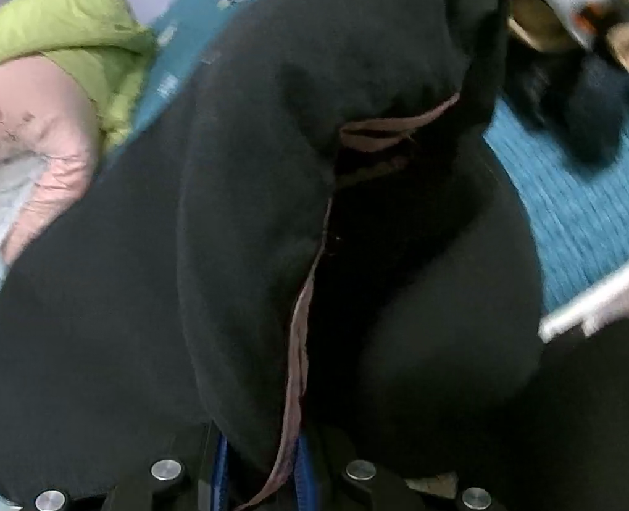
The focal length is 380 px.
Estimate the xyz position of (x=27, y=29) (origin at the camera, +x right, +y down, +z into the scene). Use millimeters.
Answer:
(-575, -523, 540)

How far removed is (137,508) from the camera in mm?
52

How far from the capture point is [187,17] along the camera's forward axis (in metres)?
0.835

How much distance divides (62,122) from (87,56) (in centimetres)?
17.5

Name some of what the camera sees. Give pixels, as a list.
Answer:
- teal table [628,198]

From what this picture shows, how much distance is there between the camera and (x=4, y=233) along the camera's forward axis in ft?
2.249

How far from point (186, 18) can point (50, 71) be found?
1.353 ft

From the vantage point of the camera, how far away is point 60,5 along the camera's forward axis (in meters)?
0.589

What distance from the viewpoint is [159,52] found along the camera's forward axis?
0.843m

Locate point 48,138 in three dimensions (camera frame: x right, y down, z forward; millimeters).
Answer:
(-509, -253, 599)

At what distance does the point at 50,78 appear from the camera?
57.5 cm

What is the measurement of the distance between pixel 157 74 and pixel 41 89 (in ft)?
0.955

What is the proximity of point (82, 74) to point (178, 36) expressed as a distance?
29.2cm

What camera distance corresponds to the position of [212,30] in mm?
719

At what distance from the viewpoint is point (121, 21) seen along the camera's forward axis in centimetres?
69.1
